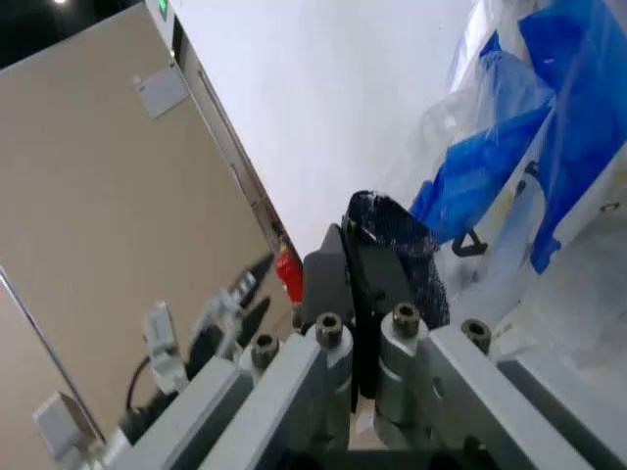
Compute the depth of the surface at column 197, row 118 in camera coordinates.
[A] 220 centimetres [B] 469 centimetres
[A] 220 centimetres

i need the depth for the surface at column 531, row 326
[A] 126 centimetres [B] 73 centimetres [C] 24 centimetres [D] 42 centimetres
[D] 42 centimetres

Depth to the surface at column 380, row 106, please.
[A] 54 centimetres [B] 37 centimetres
[A] 54 centimetres

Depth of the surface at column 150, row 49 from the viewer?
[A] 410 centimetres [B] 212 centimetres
[B] 212 centimetres

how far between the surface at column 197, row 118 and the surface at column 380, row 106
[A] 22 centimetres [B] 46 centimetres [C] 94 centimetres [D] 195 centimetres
[D] 195 centimetres

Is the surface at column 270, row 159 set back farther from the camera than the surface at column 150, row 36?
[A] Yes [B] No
[B] No

